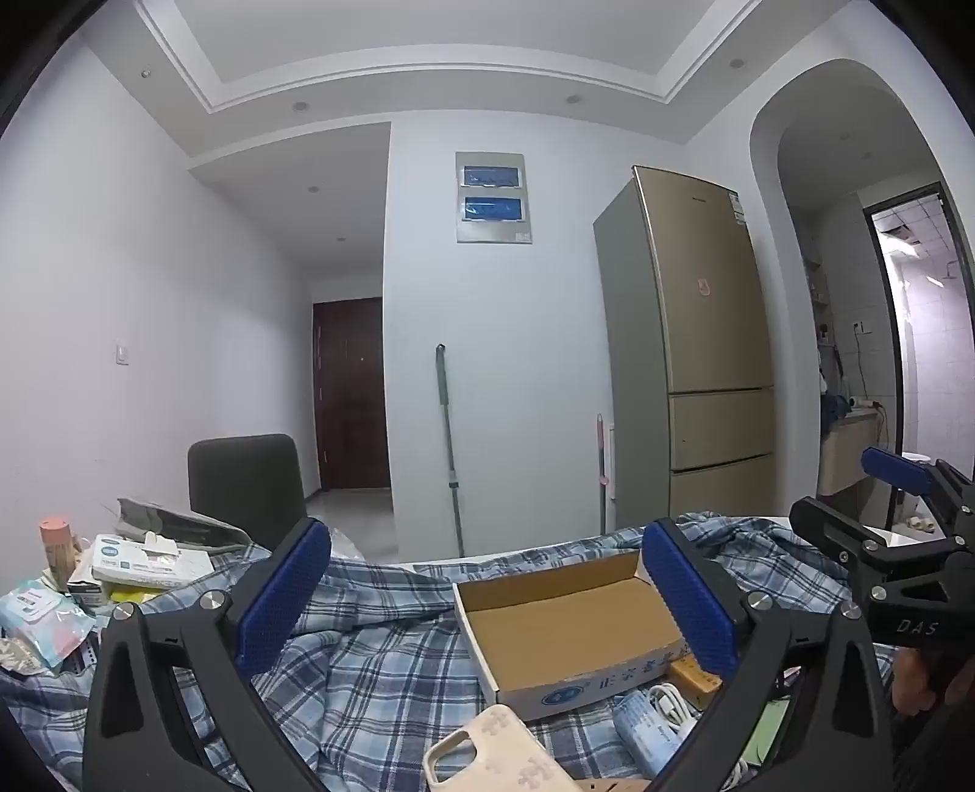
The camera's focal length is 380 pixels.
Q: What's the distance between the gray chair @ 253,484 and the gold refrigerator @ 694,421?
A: approx. 135.7 centimetres
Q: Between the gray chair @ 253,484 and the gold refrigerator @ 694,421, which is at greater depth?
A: the gold refrigerator
